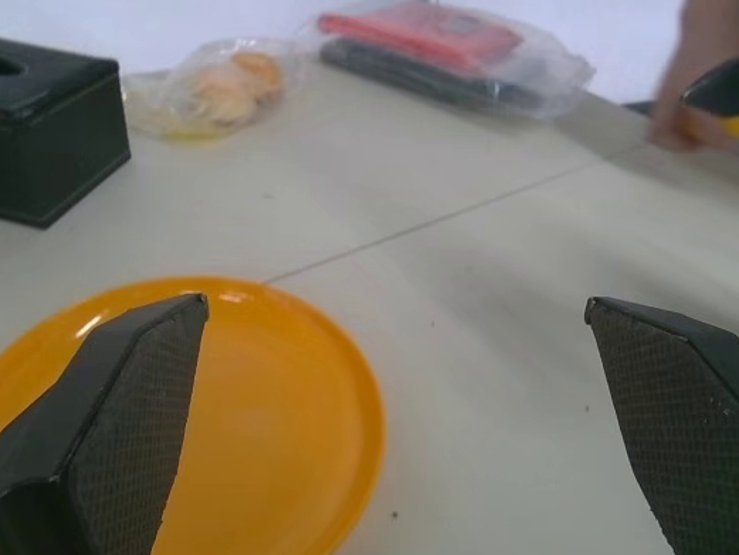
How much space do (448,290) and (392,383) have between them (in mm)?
98

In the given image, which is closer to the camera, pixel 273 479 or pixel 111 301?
pixel 273 479

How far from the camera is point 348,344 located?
1.015 feet

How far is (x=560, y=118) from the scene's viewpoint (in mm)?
679

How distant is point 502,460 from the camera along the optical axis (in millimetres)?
280

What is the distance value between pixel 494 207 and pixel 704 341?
41.9cm

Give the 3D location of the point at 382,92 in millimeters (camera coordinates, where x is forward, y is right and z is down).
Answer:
(667, 15, -221)

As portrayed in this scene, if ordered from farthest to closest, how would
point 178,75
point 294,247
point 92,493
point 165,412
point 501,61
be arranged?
point 501,61, point 178,75, point 294,247, point 165,412, point 92,493

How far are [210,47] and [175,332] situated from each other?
55.5cm

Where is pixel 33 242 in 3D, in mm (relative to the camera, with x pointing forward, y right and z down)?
(373, -231, -24)

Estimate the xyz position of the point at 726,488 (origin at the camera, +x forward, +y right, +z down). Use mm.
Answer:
(69, 43, 26)

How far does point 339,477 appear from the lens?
9.94 inches

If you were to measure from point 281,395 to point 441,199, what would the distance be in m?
0.256

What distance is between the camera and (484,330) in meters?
0.358

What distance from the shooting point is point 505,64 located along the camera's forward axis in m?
0.647

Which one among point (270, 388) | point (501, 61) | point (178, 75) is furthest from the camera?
point (501, 61)

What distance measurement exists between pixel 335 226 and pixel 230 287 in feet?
0.401

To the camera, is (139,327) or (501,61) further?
(501,61)

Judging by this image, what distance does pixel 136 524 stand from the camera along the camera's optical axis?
7.0 centimetres

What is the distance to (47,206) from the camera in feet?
1.250

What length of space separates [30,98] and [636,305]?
38.7 centimetres

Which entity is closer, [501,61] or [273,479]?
[273,479]

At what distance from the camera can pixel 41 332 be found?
28.3 cm
